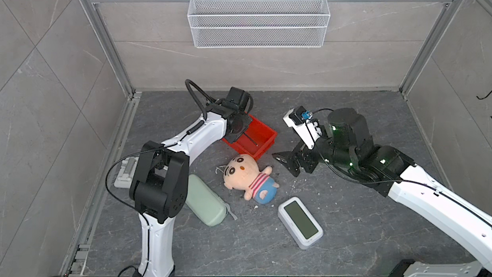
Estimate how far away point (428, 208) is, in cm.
47.5
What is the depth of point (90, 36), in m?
1.002
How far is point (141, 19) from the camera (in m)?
1.023
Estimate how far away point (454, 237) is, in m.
0.460
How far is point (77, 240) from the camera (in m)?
0.889
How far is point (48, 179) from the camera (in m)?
0.786
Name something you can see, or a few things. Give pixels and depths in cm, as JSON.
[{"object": "white wire mesh basket", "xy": [293, 24], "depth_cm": 90.4}, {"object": "white digital clock", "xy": [306, 231], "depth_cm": 81.7}]
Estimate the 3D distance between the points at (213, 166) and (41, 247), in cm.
51.5
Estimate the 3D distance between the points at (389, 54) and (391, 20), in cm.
15.9
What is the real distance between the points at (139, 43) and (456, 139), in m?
1.188
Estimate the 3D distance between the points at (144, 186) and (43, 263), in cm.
50.5
